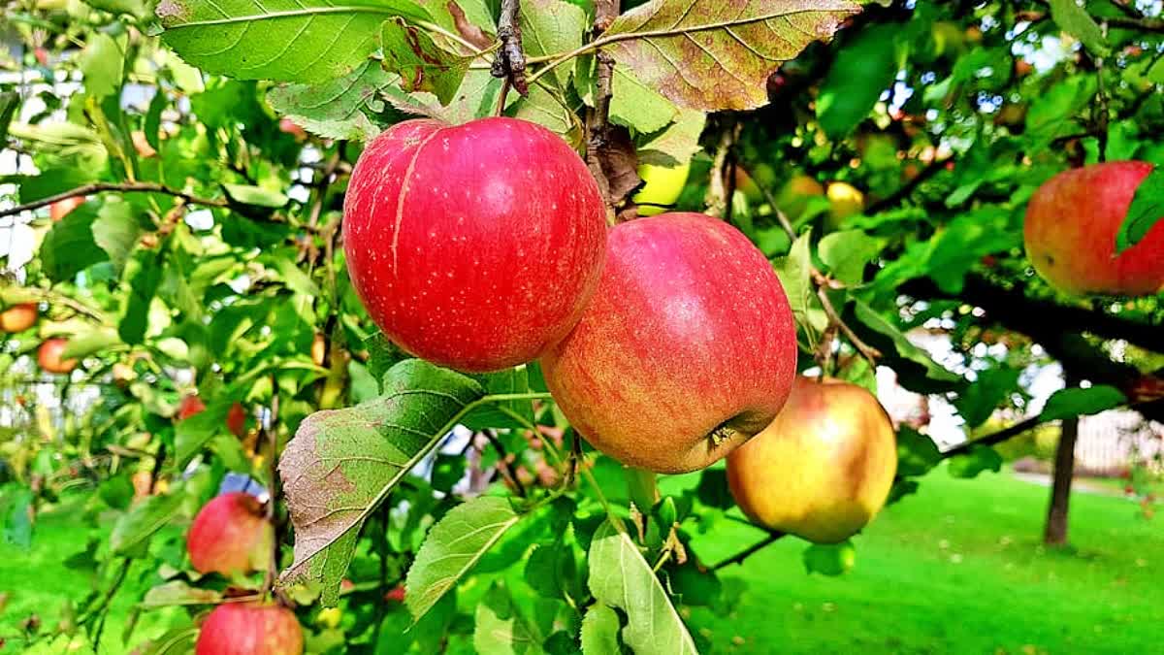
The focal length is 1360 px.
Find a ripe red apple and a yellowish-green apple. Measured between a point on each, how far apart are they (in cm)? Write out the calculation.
Ripe red apple: at (473, 239), depth ≈ 36.5 cm
Yellowish-green apple: at (817, 463), depth ≈ 58.9 cm
Gap in the image plane ≈ 15.4 cm
Depth gap = 58.9 − 36.5 = 22.4 cm
Total distance = √(gap in the image plane² + depth gap²) = √(15.4² + 22.4²) = 27.2 cm
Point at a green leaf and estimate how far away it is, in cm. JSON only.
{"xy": [363, 462], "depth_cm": 41.9}
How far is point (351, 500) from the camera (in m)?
0.409
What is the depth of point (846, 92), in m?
0.630
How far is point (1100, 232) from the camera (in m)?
0.731
